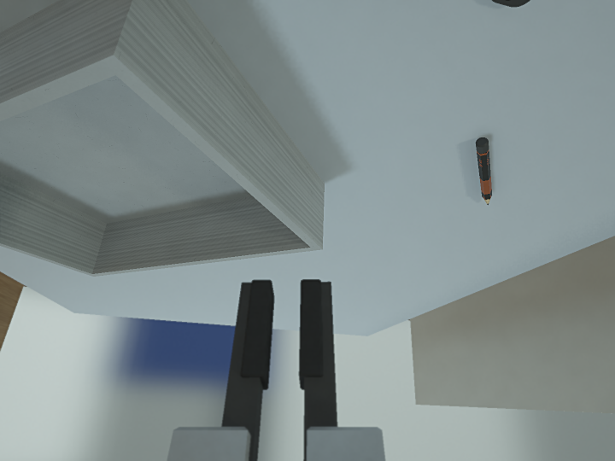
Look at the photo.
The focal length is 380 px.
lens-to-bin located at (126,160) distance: 29.9 centimeters
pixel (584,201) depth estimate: 33.2 centimeters
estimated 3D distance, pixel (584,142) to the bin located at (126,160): 33.3 centimeters
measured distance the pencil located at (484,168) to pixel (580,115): 6.4 centimeters
